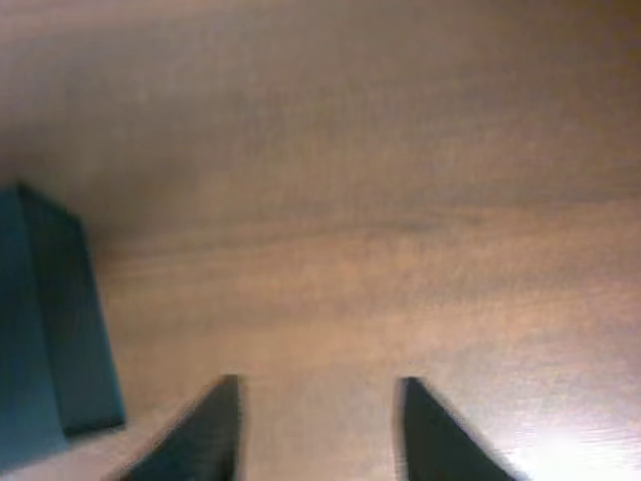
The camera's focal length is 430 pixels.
What's the range from the camera to the point at (x=82, y=456)? -> 0.324 metres
Estimate the camera's range to the point at (x=436, y=350). -> 0.339 metres
What depth would a depth sensor at the camera report for the point at (x=415, y=70)? -> 0.419 metres
What is the distance between the camera and the point at (x=469, y=174)? -> 0.384 metres
Estimate how far from the lens the point at (x=379, y=126) is. -> 0.401 metres
